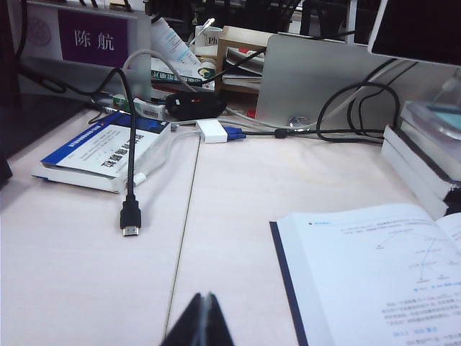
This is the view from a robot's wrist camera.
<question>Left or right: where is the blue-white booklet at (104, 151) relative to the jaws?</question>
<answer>Easy: left.</answer>
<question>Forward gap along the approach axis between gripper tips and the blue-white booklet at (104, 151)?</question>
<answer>0.318 meters more.</answer>
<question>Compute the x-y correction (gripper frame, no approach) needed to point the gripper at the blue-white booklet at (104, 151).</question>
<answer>Go 0.164 meters to the left and 0.101 meters down.</answer>
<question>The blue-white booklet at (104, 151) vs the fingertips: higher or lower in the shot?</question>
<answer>In the shot, the blue-white booklet at (104, 151) appears higher than the fingertips.</answer>
